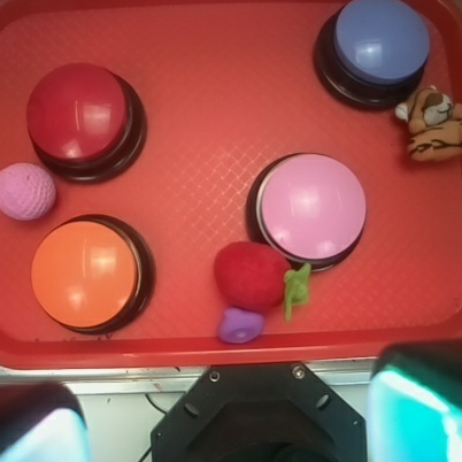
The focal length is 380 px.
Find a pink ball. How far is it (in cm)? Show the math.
Pixel: (25, 193)
Endpoints: (14, 163), (33, 218)
Span in pixels = √((33 - 14)² + (218 - 163)²) = 58 px
Real span ≈ 3.8 cm
Depth = focal length × real span / span in pixels = 380 × 3.8 / 58 = 24.9 cm
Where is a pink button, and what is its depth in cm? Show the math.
Pixel: (313, 207)
Endpoints: (266, 174), (357, 242)
Span in pixels = √((357 - 266)² + (242 - 174)²) = 114 px
Real span ≈ 7.6 cm
Depth = focal length × real span / span in pixels = 380 × 7.6 / 114 = 25.3 cm
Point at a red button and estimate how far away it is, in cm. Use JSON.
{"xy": [78, 113], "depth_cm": 24.7}
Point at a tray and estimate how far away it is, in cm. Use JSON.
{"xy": [205, 46], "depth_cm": 28.9}
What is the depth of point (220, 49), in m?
0.29
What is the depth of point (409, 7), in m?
0.27
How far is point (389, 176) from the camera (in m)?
0.29
